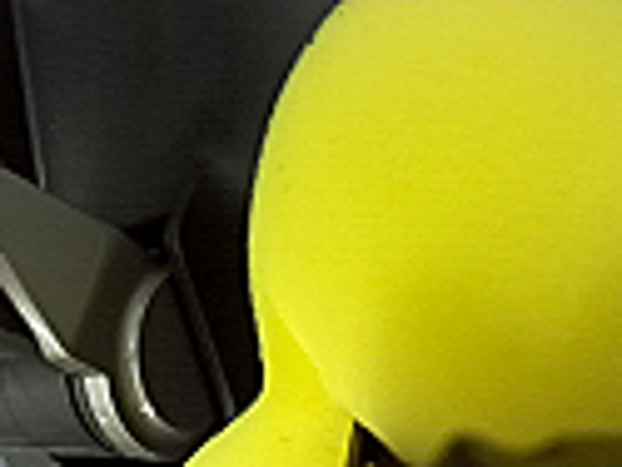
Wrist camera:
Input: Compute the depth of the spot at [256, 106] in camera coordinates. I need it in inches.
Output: Roughly 10.2 inches
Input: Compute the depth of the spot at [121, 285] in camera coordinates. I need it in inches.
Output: Roughly 9.5 inches
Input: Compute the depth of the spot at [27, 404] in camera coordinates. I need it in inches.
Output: Roughly 9.9 inches
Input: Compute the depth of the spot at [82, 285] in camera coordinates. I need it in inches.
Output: Roughly 8.9 inches
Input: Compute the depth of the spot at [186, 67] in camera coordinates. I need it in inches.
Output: Roughly 10.8 inches
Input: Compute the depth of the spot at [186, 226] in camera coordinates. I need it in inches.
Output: Roughly 10.3 inches
